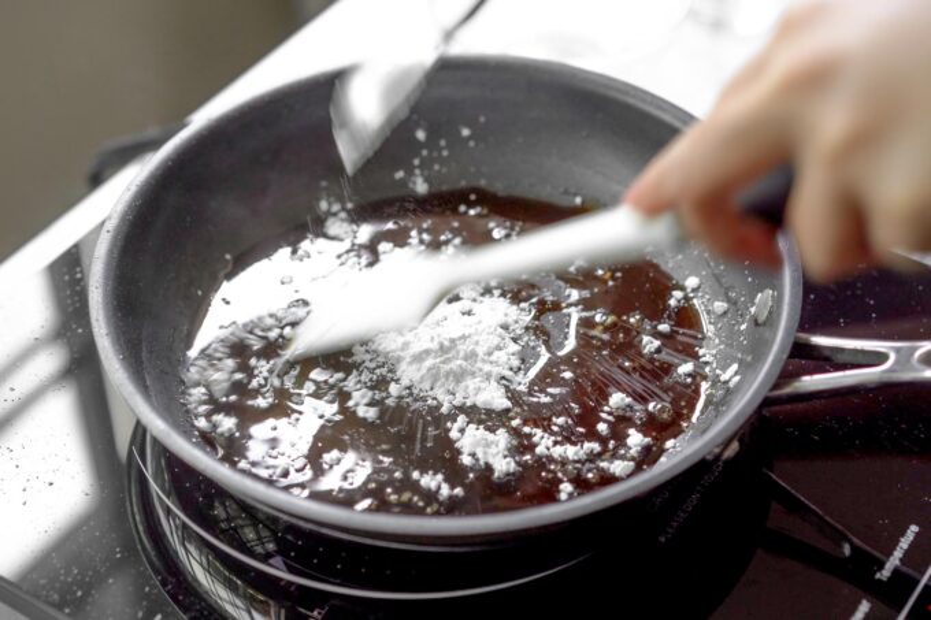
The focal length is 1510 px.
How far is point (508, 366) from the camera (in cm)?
53.4
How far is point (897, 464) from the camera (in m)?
0.501
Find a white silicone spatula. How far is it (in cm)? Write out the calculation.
Pixel: (501, 260)
Edge pixels: (296, 330), (793, 178)
Span in the image = sqrt((793 - 296)^2 + (330 - 178)^2) = 520 px
Real span ≈ 18.0 cm
Distance = focal length * real span / span in the image = 1510 * 18.0 / 520 = 52.3 cm
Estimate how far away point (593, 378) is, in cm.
53.5
